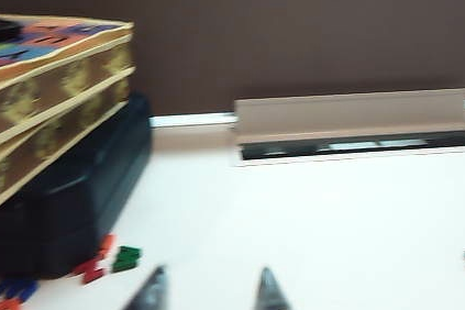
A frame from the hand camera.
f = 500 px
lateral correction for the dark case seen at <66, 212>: left
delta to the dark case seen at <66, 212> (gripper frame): left by 0.164 m, down by 0.230 m and forward by 0.266 m
